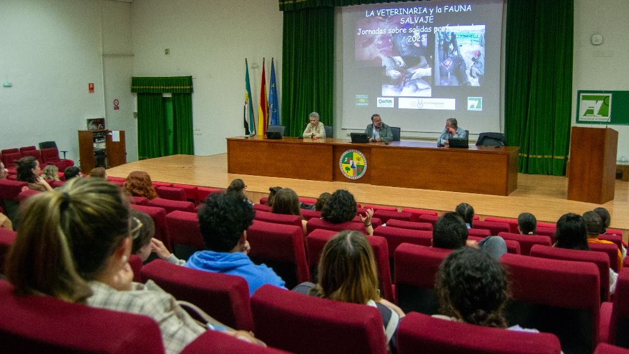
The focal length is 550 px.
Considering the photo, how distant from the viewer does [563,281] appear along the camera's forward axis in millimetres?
2258

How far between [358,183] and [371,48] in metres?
3.37

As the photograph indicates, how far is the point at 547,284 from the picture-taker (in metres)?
2.29

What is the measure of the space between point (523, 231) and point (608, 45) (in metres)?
6.02

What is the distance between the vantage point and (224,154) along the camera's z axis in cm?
1220

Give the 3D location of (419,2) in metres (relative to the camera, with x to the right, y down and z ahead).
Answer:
(1.89, -3.13, 9.87)

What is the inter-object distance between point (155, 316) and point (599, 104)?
9.41m

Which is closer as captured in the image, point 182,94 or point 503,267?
point 503,267

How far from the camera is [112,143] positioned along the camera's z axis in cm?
1258

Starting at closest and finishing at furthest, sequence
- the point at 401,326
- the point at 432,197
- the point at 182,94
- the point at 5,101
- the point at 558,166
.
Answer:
1. the point at 401,326
2. the point at 432,197
3. the point at 558,166
4. the point at 5,101
5. the point at 182,94

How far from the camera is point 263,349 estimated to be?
1068 mm

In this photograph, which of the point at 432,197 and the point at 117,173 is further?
the point at 117,173

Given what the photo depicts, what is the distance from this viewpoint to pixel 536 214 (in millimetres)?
6328

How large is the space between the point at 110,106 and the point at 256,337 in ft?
42.3

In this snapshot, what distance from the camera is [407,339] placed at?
1.39 metres

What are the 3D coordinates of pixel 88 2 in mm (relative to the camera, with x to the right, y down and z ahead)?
(-5196, -4018, 12625)

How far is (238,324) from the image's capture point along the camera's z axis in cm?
172

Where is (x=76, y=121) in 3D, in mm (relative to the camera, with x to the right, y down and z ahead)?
(-5449, -1267, 12578)

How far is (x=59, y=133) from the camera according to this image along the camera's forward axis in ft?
40.1

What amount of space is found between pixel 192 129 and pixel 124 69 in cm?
239

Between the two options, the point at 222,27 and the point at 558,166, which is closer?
the point at 558,166

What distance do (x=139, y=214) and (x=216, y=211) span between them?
0.44 metres

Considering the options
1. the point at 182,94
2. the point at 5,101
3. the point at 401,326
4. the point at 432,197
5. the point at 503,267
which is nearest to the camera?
the point at 401,326
